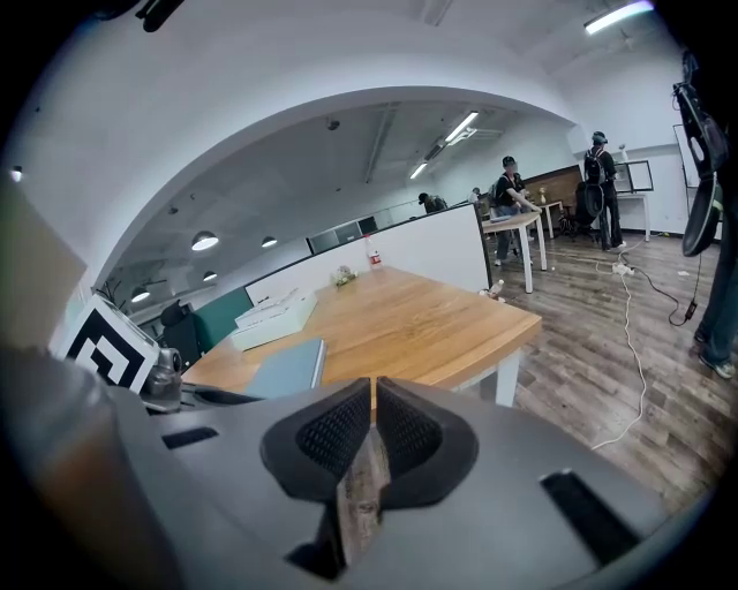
From the camera's viewpoint, the farther of the spot at (250, 189) and the notebook at (283, 368) is the spot at (250, 189).
The range offset of the spot at (437, 146) beyond the spot at (382, 346) is 340 cm.
Measured from the camera, the spot at (230, 350) is 51 cm away.
The image puts the spot at (462, 261) at a depth of 122 cm.
The image puts the spot at (341, 250) at a depth of 107 cm.
The distance between the lens and the spot at (283, 334) is 48 cm.
As the crow flies, the spot at (230, 350) to the notebook at (283, 368) is 42 cm.
